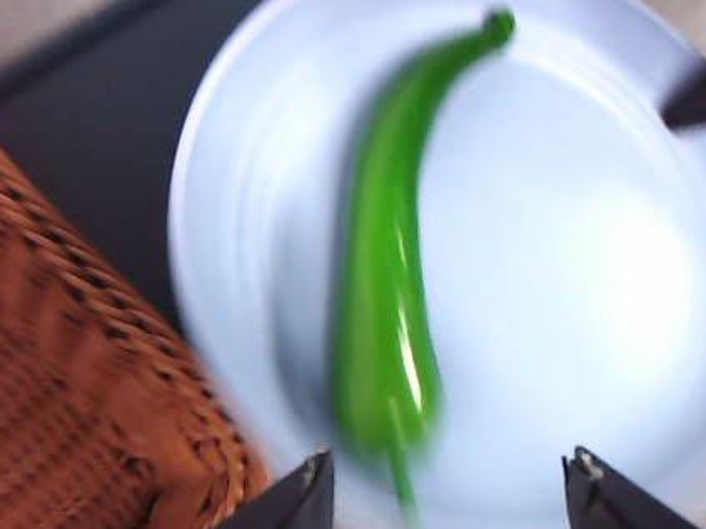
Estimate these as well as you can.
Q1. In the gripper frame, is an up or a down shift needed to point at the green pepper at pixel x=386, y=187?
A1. Up

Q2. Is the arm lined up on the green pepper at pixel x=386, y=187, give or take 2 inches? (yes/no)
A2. Yes

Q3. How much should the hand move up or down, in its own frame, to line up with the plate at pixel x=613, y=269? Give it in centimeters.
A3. Down: 2.4 centimeters

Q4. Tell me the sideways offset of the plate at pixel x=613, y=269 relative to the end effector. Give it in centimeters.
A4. Right: 7.1 centimeters

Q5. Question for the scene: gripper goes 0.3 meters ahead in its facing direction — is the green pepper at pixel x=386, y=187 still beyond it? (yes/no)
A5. No

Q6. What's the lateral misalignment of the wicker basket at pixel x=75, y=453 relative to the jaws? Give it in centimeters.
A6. Left: 14.5 centimeters

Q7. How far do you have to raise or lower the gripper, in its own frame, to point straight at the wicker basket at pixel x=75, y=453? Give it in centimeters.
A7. Down: 7.8 centimeters

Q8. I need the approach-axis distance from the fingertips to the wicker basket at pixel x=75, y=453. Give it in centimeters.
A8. 14.2 centimeters

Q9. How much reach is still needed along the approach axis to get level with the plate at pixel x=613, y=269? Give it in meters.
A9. 0.205 meters

